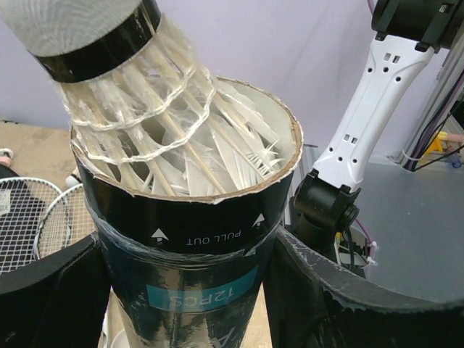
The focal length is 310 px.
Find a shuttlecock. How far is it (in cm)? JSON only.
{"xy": [172, 133], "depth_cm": 8.0}
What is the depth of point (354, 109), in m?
0.405
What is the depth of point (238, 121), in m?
0.091
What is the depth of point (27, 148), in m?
0.697
